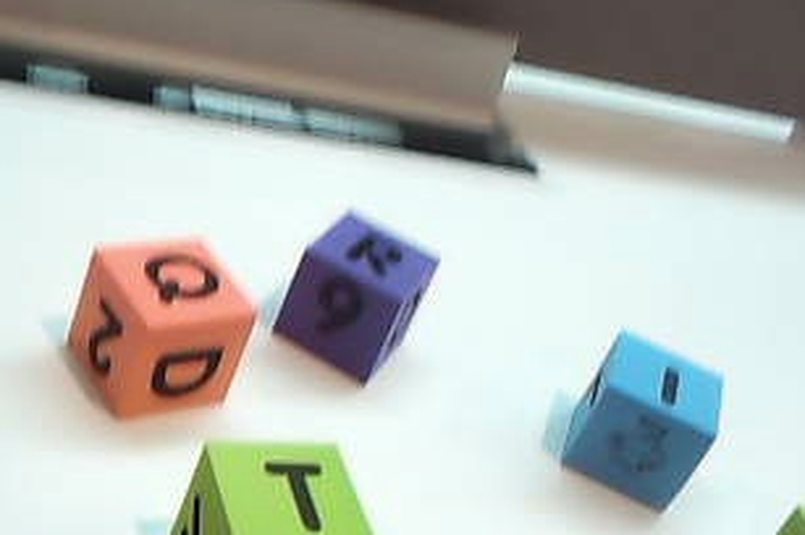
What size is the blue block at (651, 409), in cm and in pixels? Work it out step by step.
True size ≈ 6.5 cm
Edges: (614, 485), (678, 356)
Apparent size = √((678 - 614)² + (485 - 356)²) = 144 px
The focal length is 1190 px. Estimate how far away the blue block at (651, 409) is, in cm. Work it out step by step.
Distance = focal length · true size / apparent size = 1190 · 6.5 / 144 = 53.7 cm
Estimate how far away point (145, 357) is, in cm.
45.2
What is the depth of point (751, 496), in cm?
55.8
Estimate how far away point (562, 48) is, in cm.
88.4
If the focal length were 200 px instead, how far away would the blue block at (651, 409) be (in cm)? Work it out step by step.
Distance = focal length · true size / apparent size = 200 · 6.5 / 144 = 9.0 cm
